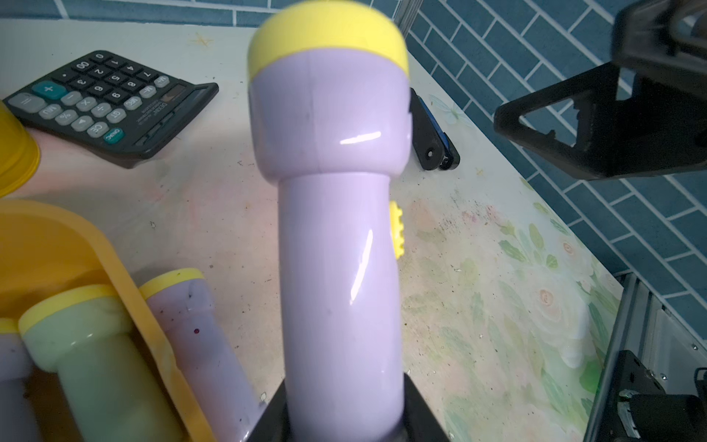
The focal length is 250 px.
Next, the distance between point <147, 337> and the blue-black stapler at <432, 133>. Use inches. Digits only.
15.8

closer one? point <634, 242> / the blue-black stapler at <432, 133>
blue-black stapler at <432, 133>

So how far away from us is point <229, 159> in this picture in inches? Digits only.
11.0

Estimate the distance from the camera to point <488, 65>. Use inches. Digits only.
20.8

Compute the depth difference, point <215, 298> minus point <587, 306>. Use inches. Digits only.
-7.1

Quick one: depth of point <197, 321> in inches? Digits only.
6.7

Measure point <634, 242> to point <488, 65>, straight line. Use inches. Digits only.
17.0

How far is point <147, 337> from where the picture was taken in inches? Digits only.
5.1

